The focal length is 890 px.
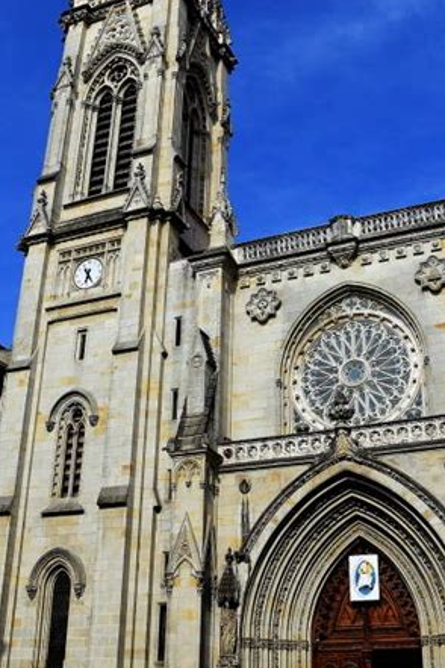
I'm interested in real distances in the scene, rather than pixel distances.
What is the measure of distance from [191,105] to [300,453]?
55.3 feet

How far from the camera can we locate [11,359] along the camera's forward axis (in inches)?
1173

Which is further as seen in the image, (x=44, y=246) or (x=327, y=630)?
(x=44, y=246)

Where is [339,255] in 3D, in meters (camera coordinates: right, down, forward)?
(3.56, -2.39, 26.89)

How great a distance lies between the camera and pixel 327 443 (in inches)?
930

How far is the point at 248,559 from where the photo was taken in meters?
23.4

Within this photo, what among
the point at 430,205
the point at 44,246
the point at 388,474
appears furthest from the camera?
the point at 44,246

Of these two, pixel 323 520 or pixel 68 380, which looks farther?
pixel 68 380

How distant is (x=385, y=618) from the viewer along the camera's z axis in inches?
902

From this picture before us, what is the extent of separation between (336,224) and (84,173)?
10.7 m

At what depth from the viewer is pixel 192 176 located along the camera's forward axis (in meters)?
34.4

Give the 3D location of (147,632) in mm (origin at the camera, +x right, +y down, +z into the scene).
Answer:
(-2001, 7959, 24021)

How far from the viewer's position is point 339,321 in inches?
1053

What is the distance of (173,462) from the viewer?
25234 mm

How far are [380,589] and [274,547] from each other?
2890 mm

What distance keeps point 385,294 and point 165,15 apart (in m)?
15.4

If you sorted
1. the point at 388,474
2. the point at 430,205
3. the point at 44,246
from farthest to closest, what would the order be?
the point at 44,246, the point at 430,205, the point at 388,474

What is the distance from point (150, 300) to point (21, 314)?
4973mm

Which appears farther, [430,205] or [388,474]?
[430,205]

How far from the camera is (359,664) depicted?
22.8 m

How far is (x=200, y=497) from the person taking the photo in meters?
23.8

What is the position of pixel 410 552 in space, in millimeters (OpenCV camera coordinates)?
(4682, 5407, 22240)

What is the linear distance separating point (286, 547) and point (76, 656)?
6613 mm
